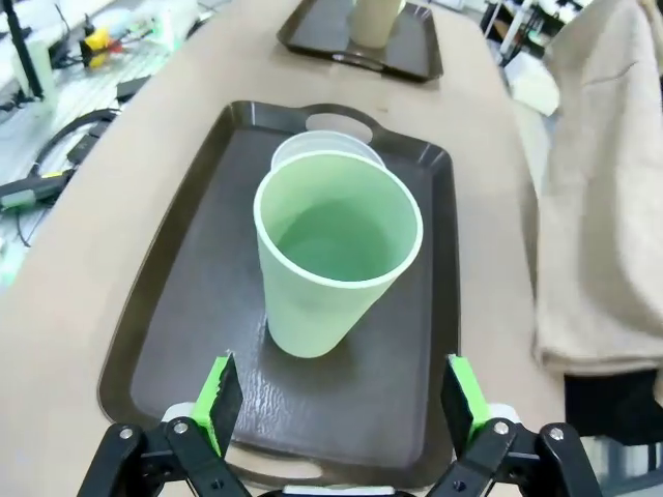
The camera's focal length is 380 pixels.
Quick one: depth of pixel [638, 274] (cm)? 24.9cm.
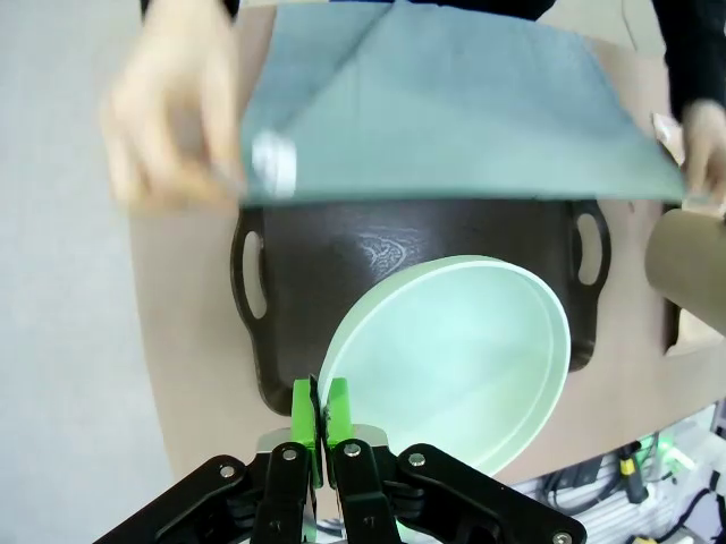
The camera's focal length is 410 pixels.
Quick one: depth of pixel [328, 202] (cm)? 40.5cm.
